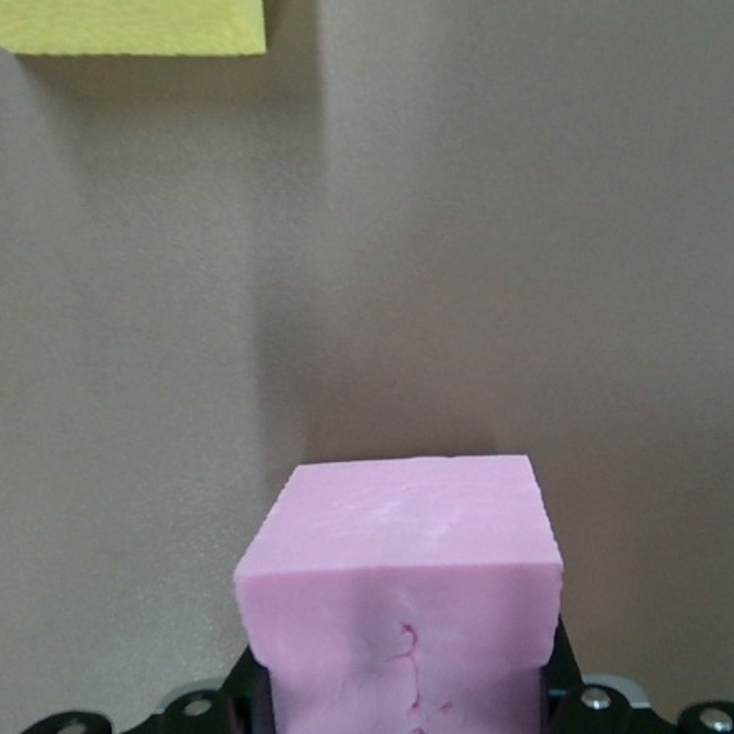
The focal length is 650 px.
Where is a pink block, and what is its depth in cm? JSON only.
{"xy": [397, 583], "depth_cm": 11.4}
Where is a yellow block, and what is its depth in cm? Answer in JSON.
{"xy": [24, 25], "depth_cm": 13.8}
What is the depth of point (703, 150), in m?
0.171
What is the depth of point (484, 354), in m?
0.177
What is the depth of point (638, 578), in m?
0.193
